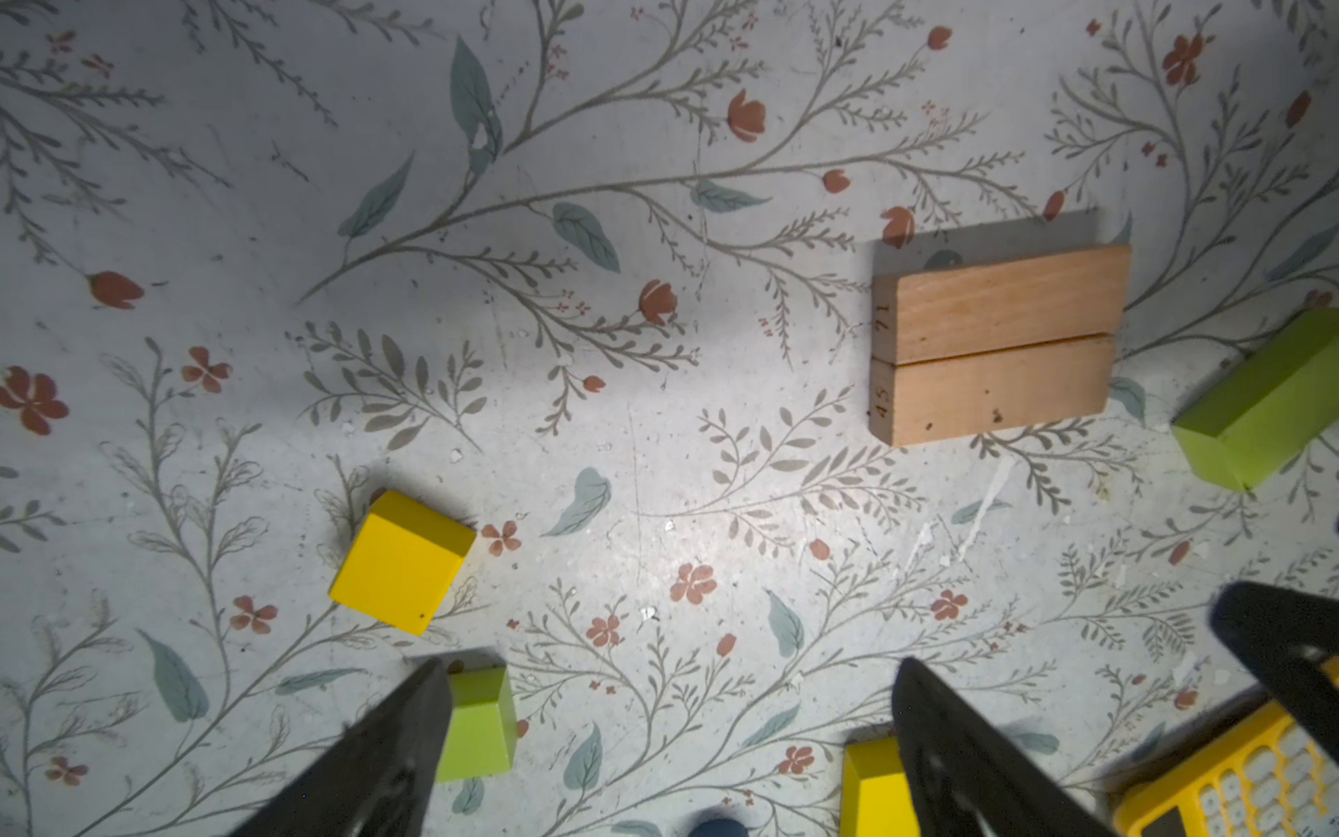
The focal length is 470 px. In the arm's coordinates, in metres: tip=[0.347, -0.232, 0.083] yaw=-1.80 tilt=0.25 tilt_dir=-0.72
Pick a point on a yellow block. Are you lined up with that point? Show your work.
Yellow block: pixel (876, 792)
Going straight down, the gripper lands at: (641, 523)
Offset right in the picture: about 0.093 m
Offset up in the picture: about -0.111 m
Picture right, in the arm's axes = (cos(yaw), sin(yaw)) = (cos(-1.80), sin(-1.80)) = (-0.227, -0.974)
Picture up, in the arm's axes = (-sin(yaw), cos(yaw)) = (0.974, -0.227)
Move = offset right * picture right + offset up * picture up = 0.093 * (-0.227, -0.974) + (-0.111) * (0.974, -0.227) = (-0.129, -0.065) m
New position = tip + move = (0.347, -0.232) + (-0.129, -0.065) = (0.218, -0.297) m
Distance to move = sqrt((-0.129)^2 + (-0.065)^2) = 0.144 m
Lined up (within 0.02 m)? 0.144 >= 0.02, so no
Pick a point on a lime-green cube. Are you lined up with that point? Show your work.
Lime-green cube: pixel (481, 734)
Going straight down, the gripper lands at: (641, 523)
Offset right in the picture: about -0.056 m
Offset up in the picture: about -0.063 m
Picture right, in the arm's axes = (cos(yaw), sin(yaw)) = (cos(-1.80), sin(-1.80)) = (-0.227, -0.974)
Picture up, in the arm's axes = (-sin(yaw), cos(yaw)) = (0.974, -0.227)
Move = offset right * picture right + offset up * picture up = -0.056 * (-0.227, -0.974) + (-0.063) * (0.974, -0.227) = (-0.049, 0.069) m
New position = tip + move = (0.347, -0.232) + (-0.049, 0.069) = (0.298, -0.163) m
Distance to move = sqrt((-0.049)^2 + 0.069^2) = 0.085 m
Lined up (within 0.02 m)? 0.085 >= 0.02, so no
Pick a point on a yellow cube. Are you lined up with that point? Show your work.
Yellow cube: pixel (406, 556)
Going straight down, the gripper lands at: (641, 523)
Offset right in the picture: about -0.071 m
Offset up in the picture: about 0.001 m
Picture right, in the arm's axes = (cos(yaw), sin(yaw)) = (cos(-1.80), sin(-1.80)) = (-0.227, -0.974)
Picture up, in the arm's axes = (-sin(yaw), cos(yaw)) = (0.974, -0.227)
Move = offset right * picture right + offset up * picture up = -0.071 * (-0.227, -0.974) + 0.001 * (0.974, -0.227) = (0.017, 0.069) m
New position = tip + move = (0.347, -0.232) + (0.017, 0.069) = (0.364, -0.163) m
Distance to move = sqrt(0.017^2 + 0.069^2) = 0.071 m
Lined up (within 0.02 m)? 0.071 >= 0.02, so no
